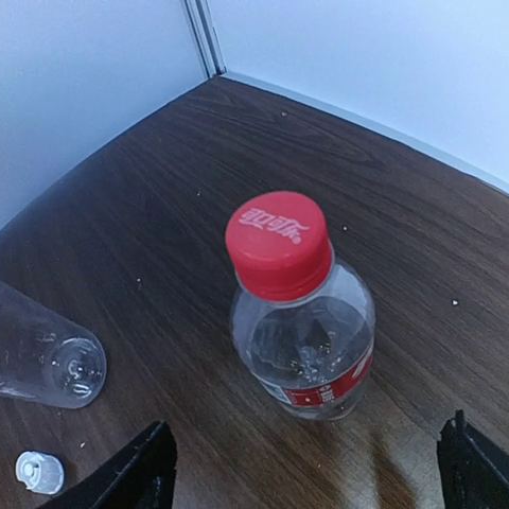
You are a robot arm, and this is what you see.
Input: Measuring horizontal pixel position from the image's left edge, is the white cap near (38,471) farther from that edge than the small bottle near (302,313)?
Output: No
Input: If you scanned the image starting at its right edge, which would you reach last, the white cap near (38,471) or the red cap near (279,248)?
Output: The white cap
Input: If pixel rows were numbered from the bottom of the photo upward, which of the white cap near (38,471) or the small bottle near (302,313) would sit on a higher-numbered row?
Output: The small bottle
